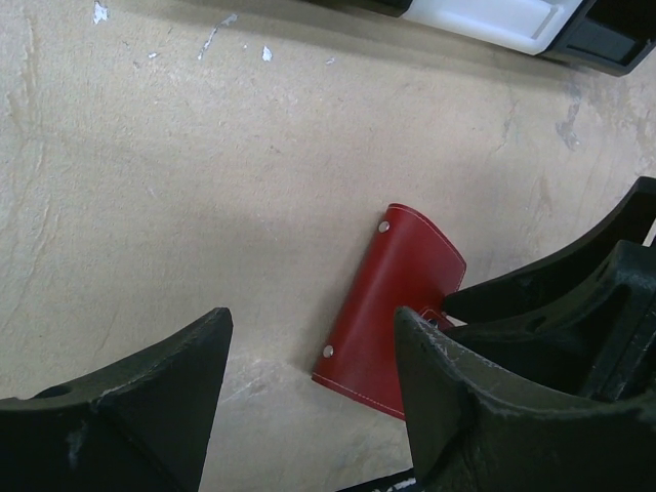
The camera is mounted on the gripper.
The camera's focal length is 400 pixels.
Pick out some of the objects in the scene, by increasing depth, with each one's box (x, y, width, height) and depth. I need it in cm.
1. red leather case: [313, 204, 152, 215], 21.8 cm
2. black and white device: [375, 0, 281, 75], 29.3 cm

